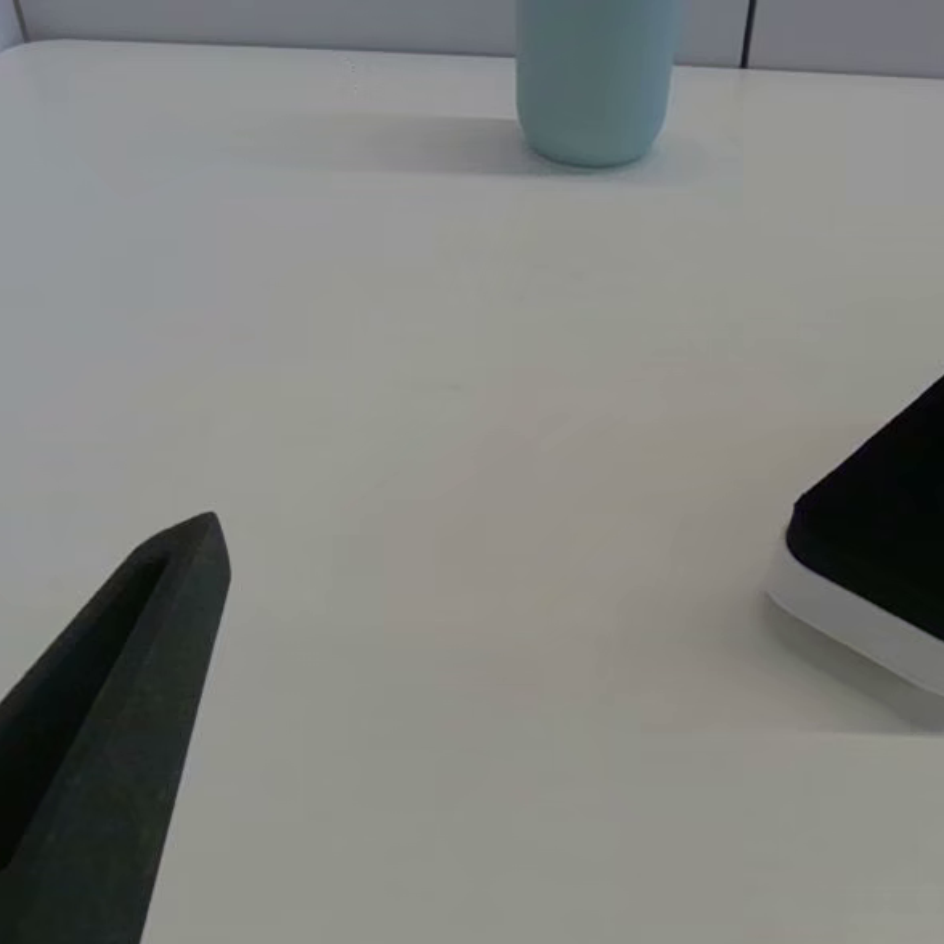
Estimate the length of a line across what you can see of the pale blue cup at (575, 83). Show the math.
True size ≈ 6.6 cm
Endpoints: (517, 83), (668, 83)
Size in the image = 668 - 517 = 151 px
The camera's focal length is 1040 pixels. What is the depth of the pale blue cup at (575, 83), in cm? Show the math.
Distance = focal length * true size / size in the image = 1040 * 6.6 / 151 = 45.5 cm
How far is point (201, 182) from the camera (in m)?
0.455
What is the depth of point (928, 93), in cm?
57.0
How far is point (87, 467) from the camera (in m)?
0.298
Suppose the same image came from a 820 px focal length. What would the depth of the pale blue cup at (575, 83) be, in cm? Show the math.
Distance = focal length * true size / size in the image = 820 * 6.6 / 151 = 35.8 cm
